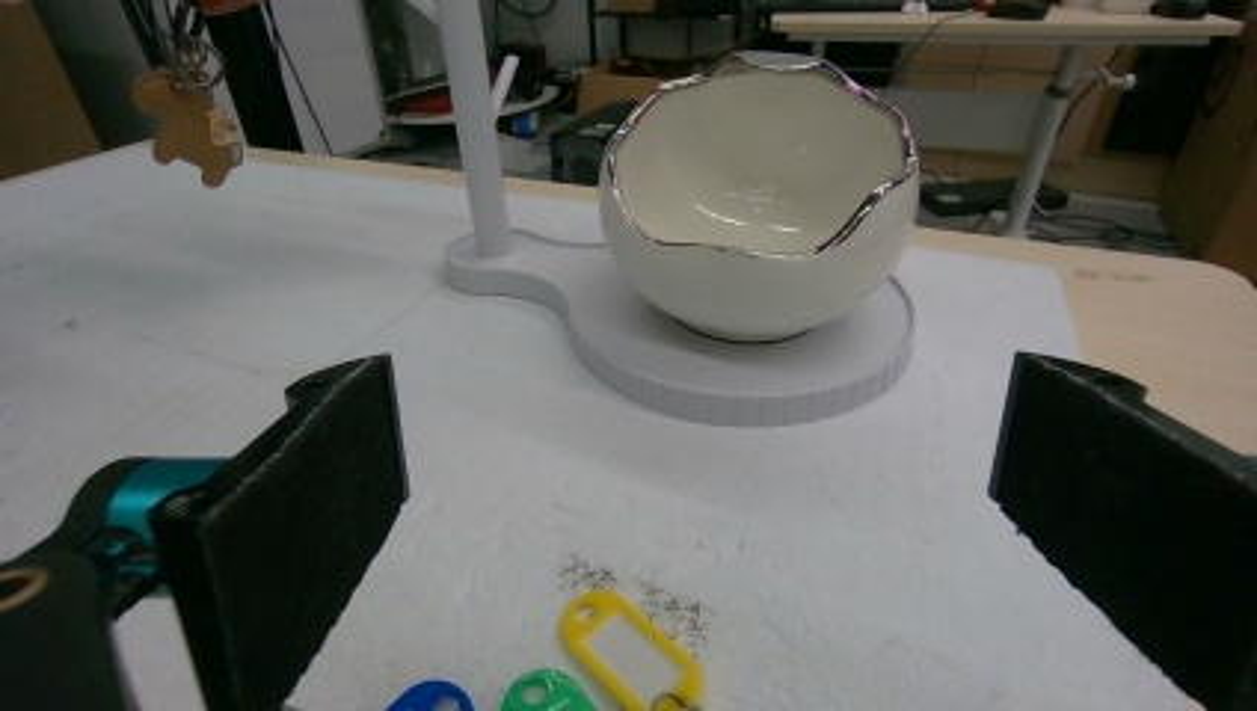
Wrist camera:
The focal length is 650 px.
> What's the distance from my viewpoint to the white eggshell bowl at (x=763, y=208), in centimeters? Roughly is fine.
It's 33 centimeters away.
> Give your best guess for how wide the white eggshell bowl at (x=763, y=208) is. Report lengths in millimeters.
About 125 millimeters across.
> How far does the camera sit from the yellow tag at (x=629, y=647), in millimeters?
181 millimeters, roughly.
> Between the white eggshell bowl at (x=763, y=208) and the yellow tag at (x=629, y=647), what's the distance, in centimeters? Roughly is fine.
That's roughly 22 centimeters.
